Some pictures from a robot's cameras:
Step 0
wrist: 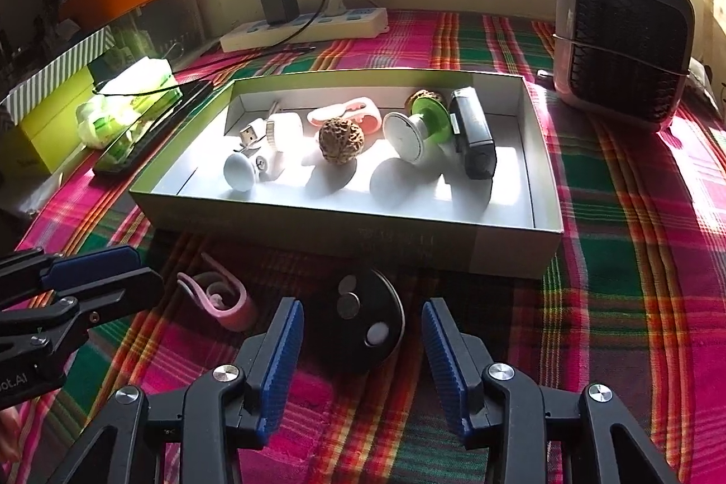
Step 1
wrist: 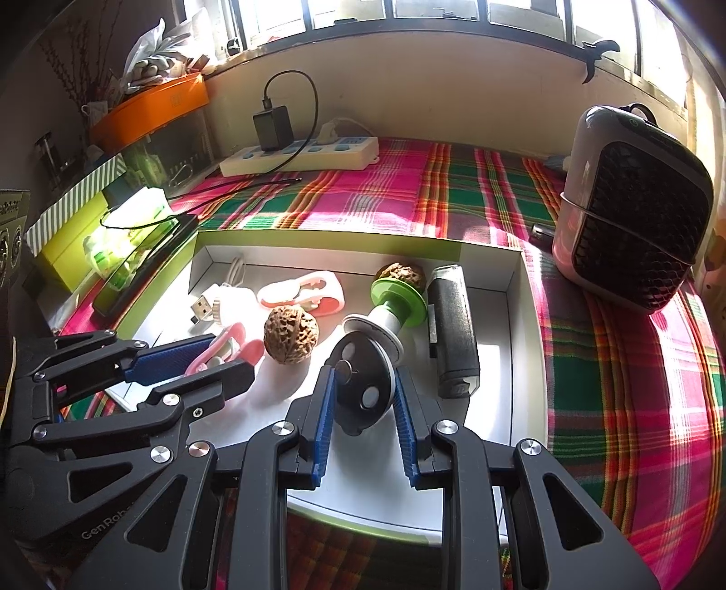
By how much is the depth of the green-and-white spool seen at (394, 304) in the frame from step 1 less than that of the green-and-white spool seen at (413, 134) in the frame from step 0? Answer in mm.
56 mm

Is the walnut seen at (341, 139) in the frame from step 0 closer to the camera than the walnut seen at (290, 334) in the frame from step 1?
no

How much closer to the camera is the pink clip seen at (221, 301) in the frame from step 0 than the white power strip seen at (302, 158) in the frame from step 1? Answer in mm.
178 mm

